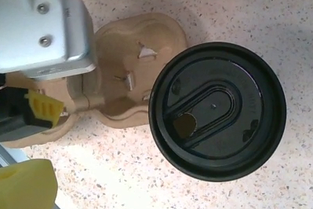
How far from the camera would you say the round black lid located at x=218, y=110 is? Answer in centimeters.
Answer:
18.8 cm
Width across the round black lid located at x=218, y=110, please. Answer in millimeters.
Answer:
85 mm
